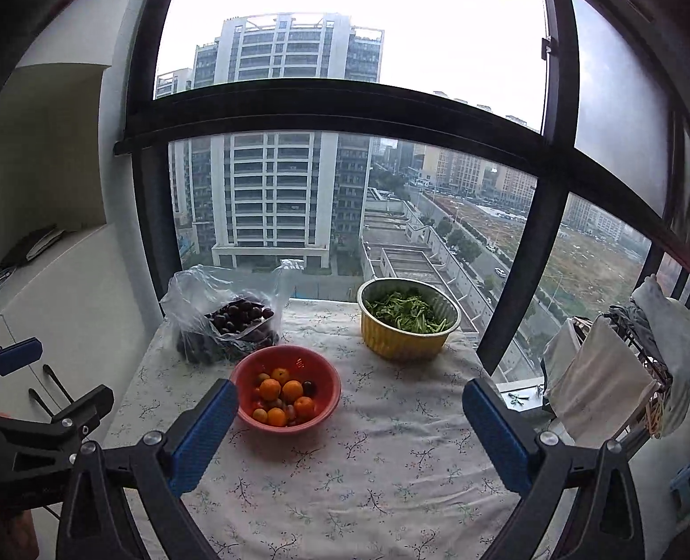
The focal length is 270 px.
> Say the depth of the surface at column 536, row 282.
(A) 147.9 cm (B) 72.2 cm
(B)
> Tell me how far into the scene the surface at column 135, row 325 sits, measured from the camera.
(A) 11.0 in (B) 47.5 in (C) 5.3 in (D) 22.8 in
(D)
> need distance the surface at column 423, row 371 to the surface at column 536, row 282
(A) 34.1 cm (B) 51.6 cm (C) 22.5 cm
(B)
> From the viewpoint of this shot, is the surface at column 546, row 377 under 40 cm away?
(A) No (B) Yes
(A)
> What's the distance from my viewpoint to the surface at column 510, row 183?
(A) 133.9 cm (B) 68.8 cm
(B)
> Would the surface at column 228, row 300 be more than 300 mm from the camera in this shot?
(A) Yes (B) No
(A)
